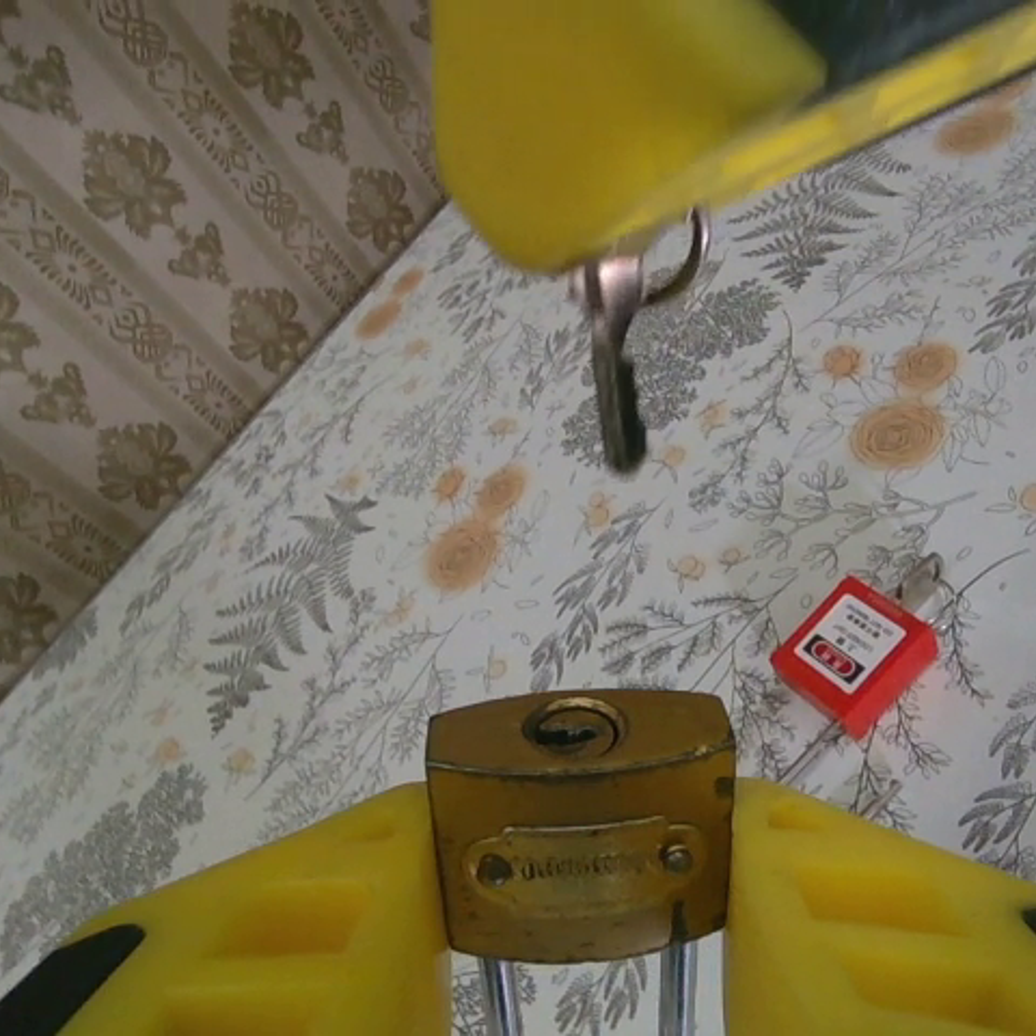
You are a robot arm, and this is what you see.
Query: Should the camera pan left to bring the square red tag at (853, 652) to the centre of the shot?
Result: no
Query: Someone told to hand over the right one of the square red tag at (853, 652) and the brass padlock, as seen in this photo, gives the square red tag at (853, 652). Was that wrong?
Result: no
Query: If y increases upward from the bottom of the image, is the y of the brass padlock minus the y of the key at (618, 376) positive or negative?
Result: negative
